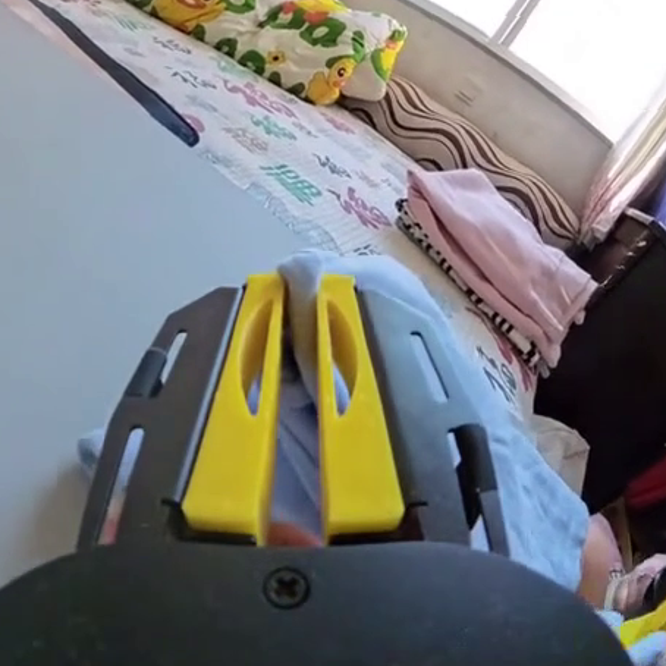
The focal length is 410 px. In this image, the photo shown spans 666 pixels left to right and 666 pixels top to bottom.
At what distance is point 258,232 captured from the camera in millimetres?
536

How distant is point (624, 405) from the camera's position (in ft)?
4.246

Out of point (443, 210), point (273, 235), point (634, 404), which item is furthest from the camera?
point (634, 404)

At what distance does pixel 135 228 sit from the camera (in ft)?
1.317

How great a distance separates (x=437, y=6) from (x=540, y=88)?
754 millimetres

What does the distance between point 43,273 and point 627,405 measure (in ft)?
5.495

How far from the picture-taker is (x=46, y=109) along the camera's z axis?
448mm

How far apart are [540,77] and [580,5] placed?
0.564 m

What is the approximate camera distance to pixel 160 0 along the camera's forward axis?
1152 mm

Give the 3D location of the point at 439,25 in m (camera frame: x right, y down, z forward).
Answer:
(0.608, -1.596, 1.758)

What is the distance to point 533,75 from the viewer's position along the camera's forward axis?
5.503ft

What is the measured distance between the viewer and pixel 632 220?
1299 millimetres

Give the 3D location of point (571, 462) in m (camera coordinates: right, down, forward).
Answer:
(0.786, 0.449, 1.228)

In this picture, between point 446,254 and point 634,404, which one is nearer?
point 446,254

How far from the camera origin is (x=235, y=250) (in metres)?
0.479

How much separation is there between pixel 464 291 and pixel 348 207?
0.972 feet

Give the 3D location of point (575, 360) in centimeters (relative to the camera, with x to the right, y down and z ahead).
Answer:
(86.2, 12.0, 134.2)

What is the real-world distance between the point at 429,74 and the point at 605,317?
1.506 m

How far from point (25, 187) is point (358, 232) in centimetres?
55.3

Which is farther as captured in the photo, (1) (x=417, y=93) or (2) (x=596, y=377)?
(1) (x=417, y=93)

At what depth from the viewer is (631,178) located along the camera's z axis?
1428mm

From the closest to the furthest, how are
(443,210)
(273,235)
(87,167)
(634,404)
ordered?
(87,167) → (273,235) → (443,210) → (634,404)
